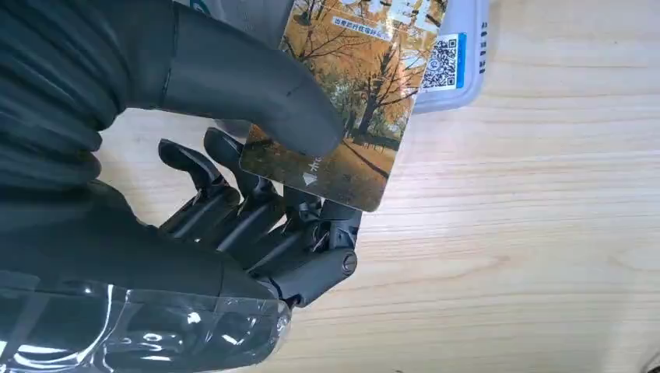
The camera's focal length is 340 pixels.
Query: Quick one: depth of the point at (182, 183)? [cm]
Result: It's about 22.0 cm away.
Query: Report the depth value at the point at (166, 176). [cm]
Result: 21.6 cm, roughly.
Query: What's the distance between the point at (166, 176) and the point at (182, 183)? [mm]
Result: Looks like 11 mm.
